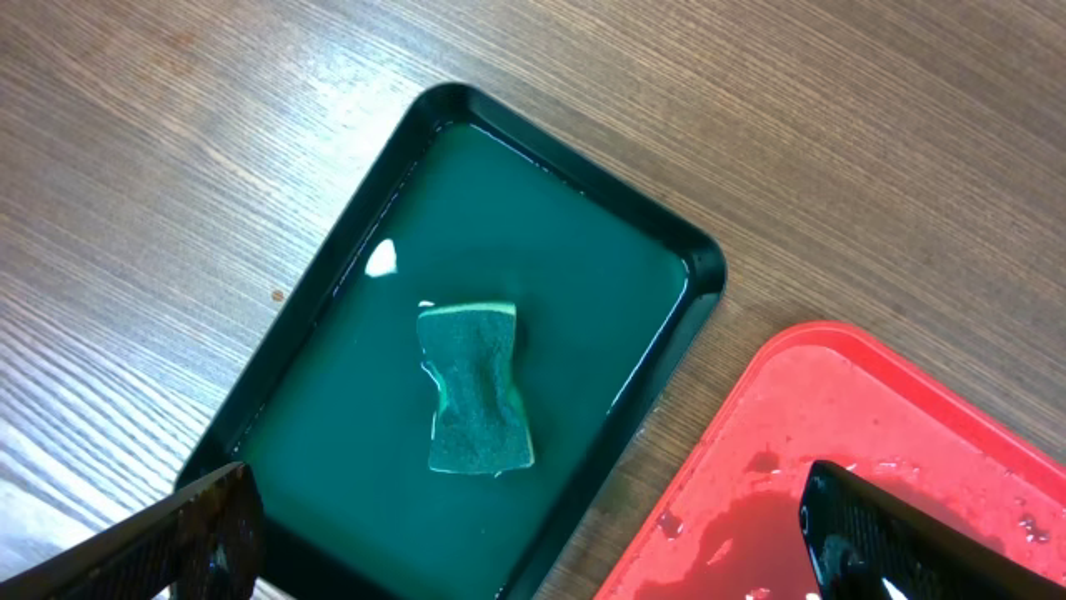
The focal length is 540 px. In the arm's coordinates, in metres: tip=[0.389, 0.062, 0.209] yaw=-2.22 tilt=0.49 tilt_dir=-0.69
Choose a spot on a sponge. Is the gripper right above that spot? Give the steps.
Sponge: pixel (478, 434)
Going straight down, the gripper lands at: (523, 371)
Error right in the picture ≈ -0.024 m
Error up in the picture ≈ -0.032 m
Picture right, in the arm's axes = (cos(yaw), sin(yaw)) = (cos(-2.22), sin(-2.22)) = (-0.605, -0.797)
Picture up, in the arm's axes = (-sin(yaw), cos(yaw)) = (0.797, -0.605)
Move = error right * picture right + error up * picture up = -0.024 * (-0.605, -0.797) + (-0.032) * (0.797, -0.605) = (-0.011, 0.038) m
Target = tip + move = (0.389, 0.062) + (-0.011, 0.038) = (0.378, 0.100) m
Distance to move = sqrt((-0.011)^2 + 0.038^2) = 0.040 m
Lined up (within 0.02 m)? 0.040 >= 0.02, so no
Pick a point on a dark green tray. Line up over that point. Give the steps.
Dark green tray: pixel (487, 217)
Going straight down, the gripper lands at: (523, 371)
Error right in the picture ≈ -0.022 m
Error up in the picture ≈ 0.089 m
Picture right, in the arm's axes = (cos(yaw), sin(yaw)) = (cos(-2.22), sin(-2.22)) = (-0.605, -0.797)
Picture up, in the arm's axes = (-sin(yaw), cos(yaw)) = (0.797, -0.605)
Move = error right * picture right + error up * picture up = -0.022 * (-0.605, -0.797) + 0.089 * (0.797, -0.605) = (0.084, -0.036) m
Target = tip + move = (0.389, 0.062) + (0.084, -0.036) = (0.473, 0.026) m
Distance to move = sqrt(0.084^2 + (-0.036)^2) = 0.091 m
Lined up before moving (within 0.02 m)? 0.091 >= 0.02, so no
